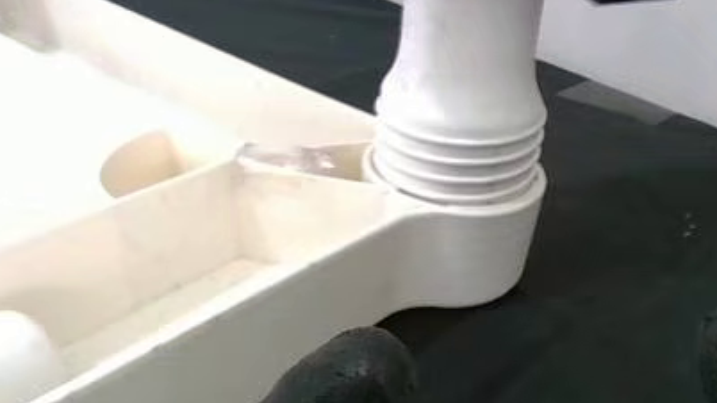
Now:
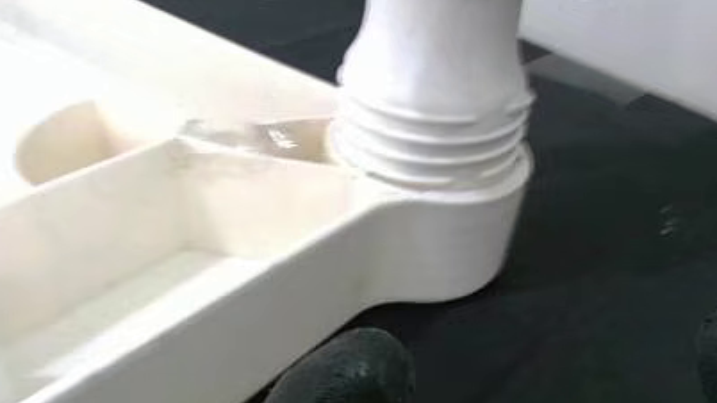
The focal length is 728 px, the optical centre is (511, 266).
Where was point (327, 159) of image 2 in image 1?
[363, 178]
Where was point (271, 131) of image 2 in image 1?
[316, 153]
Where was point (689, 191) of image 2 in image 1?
[710, 206]
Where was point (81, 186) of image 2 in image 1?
[156, 201]
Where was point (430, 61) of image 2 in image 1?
[450, 88]
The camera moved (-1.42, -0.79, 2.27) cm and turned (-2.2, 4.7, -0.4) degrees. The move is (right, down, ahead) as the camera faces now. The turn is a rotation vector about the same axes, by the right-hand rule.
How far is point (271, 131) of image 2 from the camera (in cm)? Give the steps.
Same point in image 1: (316, 153)
Lens distortion: small
With the camera's turn undone = (316, 153) rotated by (2.2, -4.7, 0.4) degrees = (250, 119)
Disparity in x = 250 - 271 = -21 px
Pixels from centre = 250 - 511 = -261 px
Depth = (focal length * move right - pixels from centre * move ahead) / disparity = (728 * (-1.42) - (-261) * 2.27) / (-21) = (-1033.76 - (-592.47)) / (-21) = -441.29 / (-21) = 21.0 cm
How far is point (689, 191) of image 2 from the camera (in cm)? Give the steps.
Same point in image 1: (710, 206)
Lens distortion: small
With the camera's turn undone = (710, 206) rotated by (2.2, -4.7, 0.4) degrees = (648, 180)
Disparity in x = 648 - 689 = -41 px
Pixels from centre = 648 - 511 = 137 px
Depth = (focal length * move right - pixels from centre * move ahead) / disparity = (728 * (-1.42) - 137 * 2.27) / (-41) = (-1033.76 - 310.99) / (-41) = -1344.75 / (-41) = 32.8 cm
